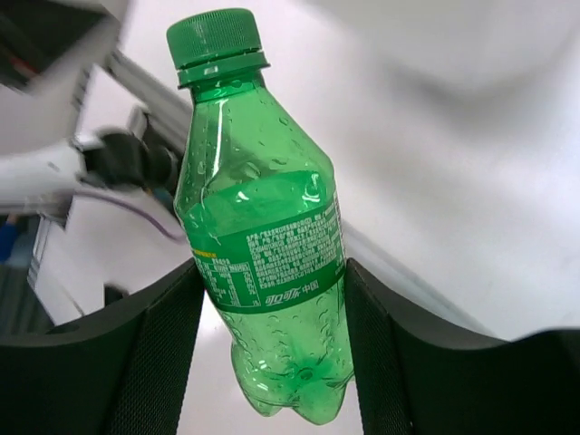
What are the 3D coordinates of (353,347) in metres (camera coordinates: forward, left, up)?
(0.124, -0.022, -0.044)

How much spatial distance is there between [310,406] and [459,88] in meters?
0.337

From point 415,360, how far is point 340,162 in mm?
384

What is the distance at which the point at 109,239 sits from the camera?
0.716 metres

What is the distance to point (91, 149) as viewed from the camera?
47.1cm

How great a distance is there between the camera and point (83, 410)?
65mm

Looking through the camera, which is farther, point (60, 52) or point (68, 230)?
point (68, 230)

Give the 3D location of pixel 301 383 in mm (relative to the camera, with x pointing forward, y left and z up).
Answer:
(139, -4, -63)

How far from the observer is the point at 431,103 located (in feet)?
1.213

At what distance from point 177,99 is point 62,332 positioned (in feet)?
1.885

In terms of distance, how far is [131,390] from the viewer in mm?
80

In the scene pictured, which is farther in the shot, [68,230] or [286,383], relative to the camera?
[68,230]

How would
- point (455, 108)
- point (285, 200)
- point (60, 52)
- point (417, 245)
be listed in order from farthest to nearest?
point (417, 245) → point (455, 108) → point (60, 52) → point (285, 200)

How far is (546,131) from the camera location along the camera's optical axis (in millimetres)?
319

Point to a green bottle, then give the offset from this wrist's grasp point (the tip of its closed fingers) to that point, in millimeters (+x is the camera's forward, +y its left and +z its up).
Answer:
(263, 236), offset (-46, 2, 13)

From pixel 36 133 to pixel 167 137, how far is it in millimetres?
345

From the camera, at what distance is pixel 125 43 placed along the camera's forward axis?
2.118ft

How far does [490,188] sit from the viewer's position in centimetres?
34.6
